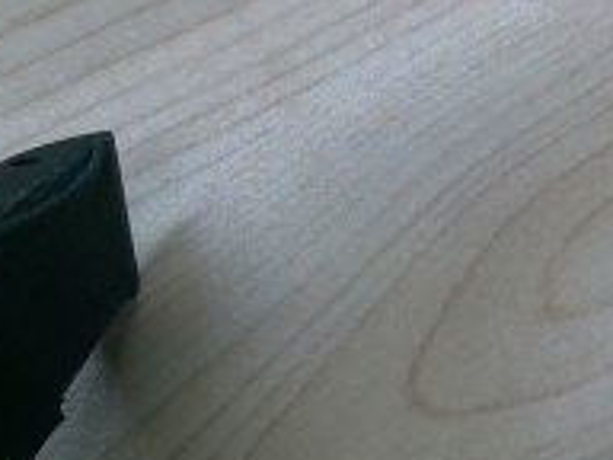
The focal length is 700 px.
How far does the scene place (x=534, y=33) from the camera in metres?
0.109

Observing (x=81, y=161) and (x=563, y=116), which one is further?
(x=563, y=116)

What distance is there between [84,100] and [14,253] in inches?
2.04

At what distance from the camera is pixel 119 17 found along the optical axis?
0.120m

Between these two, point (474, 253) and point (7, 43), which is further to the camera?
point (7, 43)

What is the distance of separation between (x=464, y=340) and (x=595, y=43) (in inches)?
2.12

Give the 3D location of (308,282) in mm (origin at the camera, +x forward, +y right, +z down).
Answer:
(102, 1, 7)

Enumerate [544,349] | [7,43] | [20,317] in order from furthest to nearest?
[7,43]
[544,349]
[20,317]

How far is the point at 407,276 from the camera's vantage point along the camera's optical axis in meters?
0.100

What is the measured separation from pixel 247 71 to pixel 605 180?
0.195ft

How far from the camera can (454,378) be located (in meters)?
0.095

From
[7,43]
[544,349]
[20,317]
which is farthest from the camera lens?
[7,43]

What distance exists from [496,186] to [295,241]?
0.102 feet

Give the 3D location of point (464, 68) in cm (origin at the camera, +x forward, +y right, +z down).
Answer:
(10.9, 2.6, -2.6)

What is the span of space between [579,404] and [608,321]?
0.040 feet

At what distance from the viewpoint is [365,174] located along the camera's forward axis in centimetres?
10.6

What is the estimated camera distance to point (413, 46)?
0.111m

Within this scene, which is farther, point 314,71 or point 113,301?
point 314,71

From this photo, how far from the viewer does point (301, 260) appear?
0.103 meters

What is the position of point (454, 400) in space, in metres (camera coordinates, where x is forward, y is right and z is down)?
(0.094, 0.020, 0.023)

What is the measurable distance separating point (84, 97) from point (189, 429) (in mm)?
55

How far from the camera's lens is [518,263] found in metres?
0.098

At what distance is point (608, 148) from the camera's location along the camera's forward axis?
101mm
